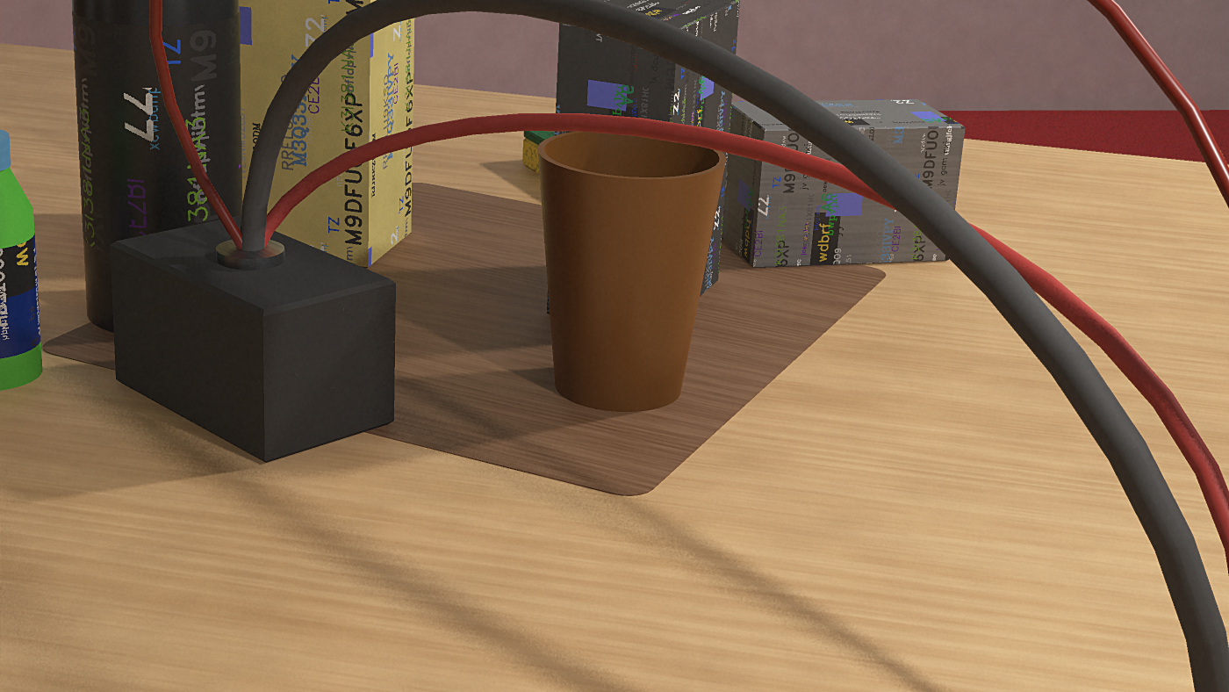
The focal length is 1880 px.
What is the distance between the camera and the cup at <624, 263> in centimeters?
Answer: approximately 81.1 centimetres
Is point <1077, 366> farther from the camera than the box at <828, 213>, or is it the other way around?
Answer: the box at <828, 213>
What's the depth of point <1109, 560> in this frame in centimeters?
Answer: approximately 73.3 centimetres
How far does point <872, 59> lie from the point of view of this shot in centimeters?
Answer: approximately 433.7 centimetres
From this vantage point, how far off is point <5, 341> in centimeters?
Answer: approximately 82.4 centimetres
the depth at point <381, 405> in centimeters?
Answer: approximately 80.9 centimetres
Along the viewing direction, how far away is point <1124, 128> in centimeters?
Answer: approximately 435.3 centimetres
